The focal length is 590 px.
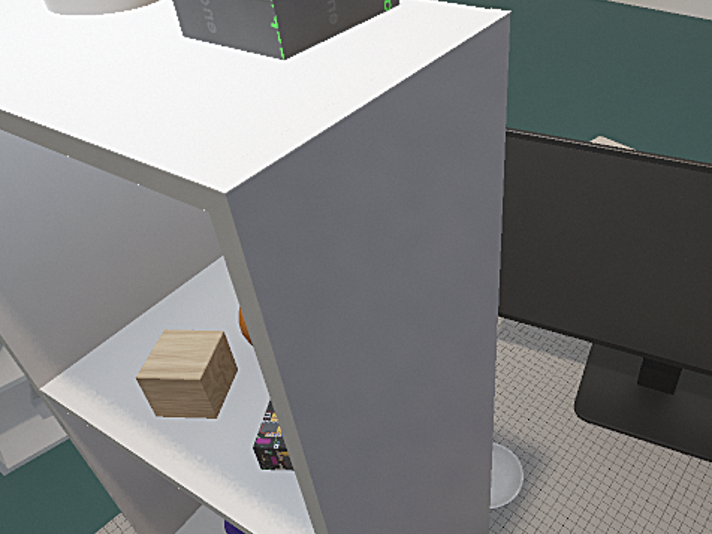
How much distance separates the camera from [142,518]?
2.478ft

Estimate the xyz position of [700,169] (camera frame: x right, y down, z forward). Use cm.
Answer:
(38.7, -10.9, 60.3)

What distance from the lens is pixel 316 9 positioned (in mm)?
296

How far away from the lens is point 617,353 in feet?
2.999

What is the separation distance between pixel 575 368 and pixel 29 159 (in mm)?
770

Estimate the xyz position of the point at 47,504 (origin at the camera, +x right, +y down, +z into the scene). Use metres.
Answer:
(-0.745, 0.585, 1.671)

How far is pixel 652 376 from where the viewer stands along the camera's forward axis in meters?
0.837

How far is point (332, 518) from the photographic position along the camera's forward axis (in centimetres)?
35.1

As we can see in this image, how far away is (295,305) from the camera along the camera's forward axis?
0.837ft

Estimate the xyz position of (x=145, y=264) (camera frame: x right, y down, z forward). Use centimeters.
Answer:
(-20.1, -0.5, 63.1)

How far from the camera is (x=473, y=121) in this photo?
0.331 metres

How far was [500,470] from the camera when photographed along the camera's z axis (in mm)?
804

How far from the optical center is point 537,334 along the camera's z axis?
38.70 inches

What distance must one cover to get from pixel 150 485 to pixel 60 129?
0.589 m

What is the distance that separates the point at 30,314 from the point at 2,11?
264 millimetres
